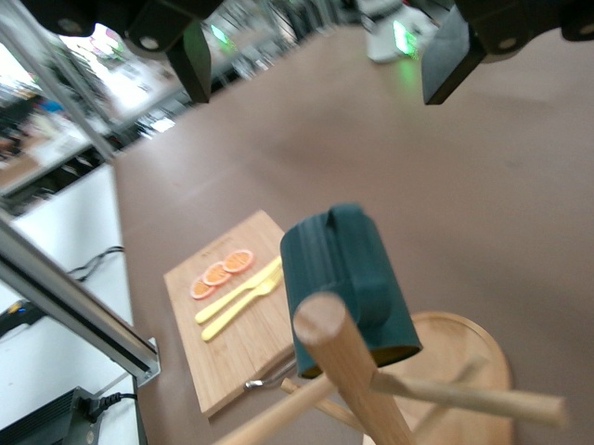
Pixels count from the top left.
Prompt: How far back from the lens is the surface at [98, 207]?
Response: 1.204 meters

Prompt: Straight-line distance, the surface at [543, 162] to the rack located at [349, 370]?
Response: 0.566 meters

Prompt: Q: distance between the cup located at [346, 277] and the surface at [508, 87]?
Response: 0.764 meters

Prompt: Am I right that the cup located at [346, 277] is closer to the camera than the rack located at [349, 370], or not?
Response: no

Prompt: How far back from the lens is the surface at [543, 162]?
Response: 0.562 meters

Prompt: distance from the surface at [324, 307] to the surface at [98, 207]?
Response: 1.248 meters

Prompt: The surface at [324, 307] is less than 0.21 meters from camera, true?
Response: yes

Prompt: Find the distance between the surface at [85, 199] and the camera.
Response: 1.329 meters

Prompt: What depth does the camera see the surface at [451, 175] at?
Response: 0.625 meters

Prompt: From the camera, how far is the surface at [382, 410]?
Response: 0.190 meters

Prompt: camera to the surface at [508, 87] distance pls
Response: 0.749 meters

